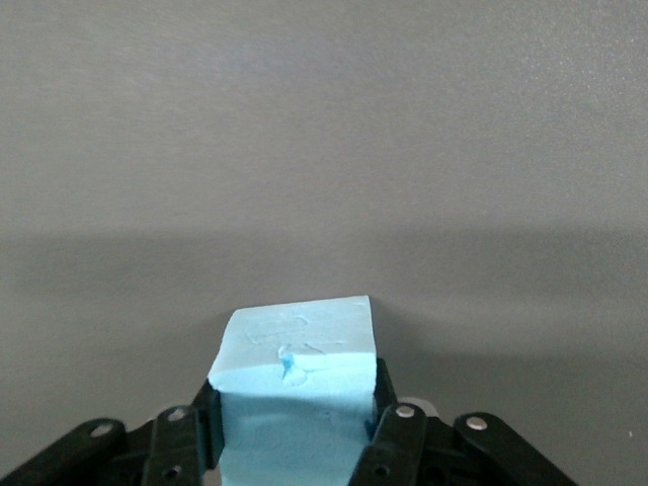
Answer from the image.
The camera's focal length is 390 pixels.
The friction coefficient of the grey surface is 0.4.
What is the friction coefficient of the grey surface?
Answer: 0.4
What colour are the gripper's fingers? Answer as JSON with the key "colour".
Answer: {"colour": "black"}
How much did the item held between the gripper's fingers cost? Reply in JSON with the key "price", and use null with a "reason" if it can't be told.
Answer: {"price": null, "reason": "The photo doesn't show what the item cost."}
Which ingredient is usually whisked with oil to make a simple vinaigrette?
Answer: Vinegar
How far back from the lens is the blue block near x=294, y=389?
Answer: Roughly 13.3 cm.
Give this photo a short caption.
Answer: Foam-like block held in a gripper
